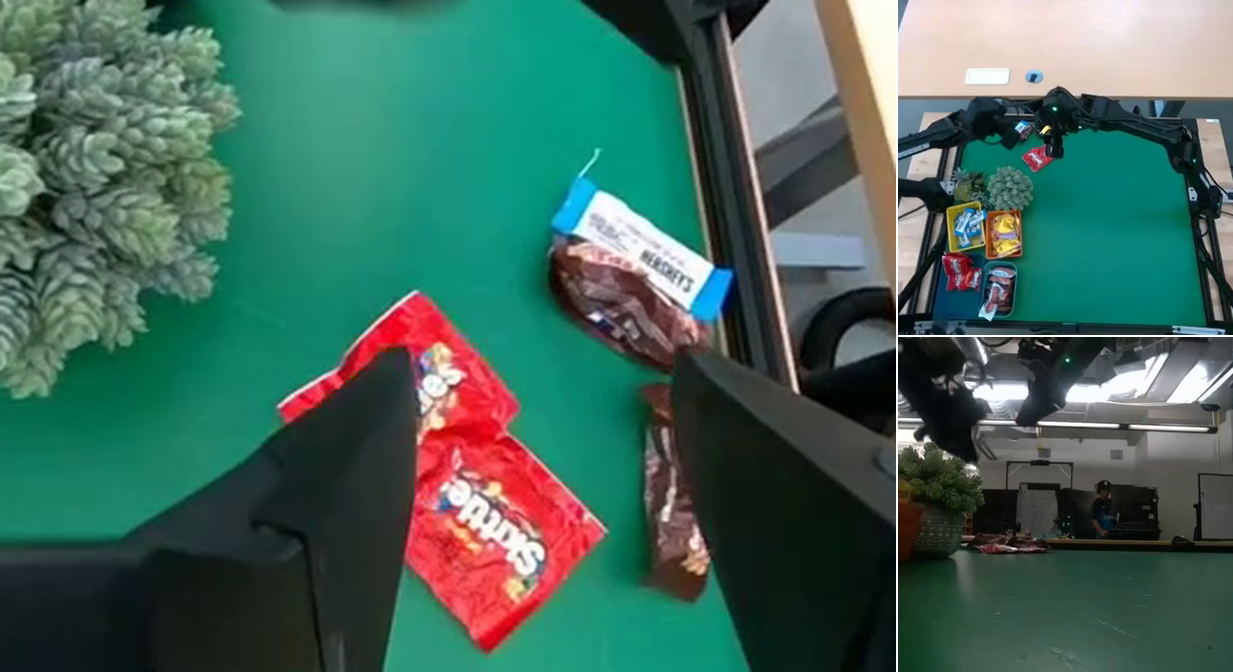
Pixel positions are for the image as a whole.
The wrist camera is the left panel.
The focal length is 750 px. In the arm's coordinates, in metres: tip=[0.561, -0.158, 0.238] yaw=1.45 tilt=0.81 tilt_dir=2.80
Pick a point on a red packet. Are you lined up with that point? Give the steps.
Red packet: pixel (468, 483)
Going straight down, the gripper lands at: (368, 529)
Error right in the picture ≈ 0.042 m
Error up in the picture ≈ 0.020 m
Picture right, in the arm's axes = (cos(yaw), sin(yaw)) = (cos(1.45), sin(1.45)) = (0.121, 0.993)
Picture up, in the arm's axes = (-sin(yaw), cos(yaw)) = (-0.993, 0.121)
Move = error right × picture right + error up × picture up = 0.042 × (0.121, 0.993) + 0.020 × (-0.993, 0.121) = (-0.015, 0.044) m
Goal = tip + move = (0.561, -0.158) + (-0.015, 0.044) = (0.546, -0.114) m
Distance to move = √((-0.015)² + 0.044²) = 0.046 m
Lined up (within 0.02 m)? 0.046 ≥ 0.02, so no
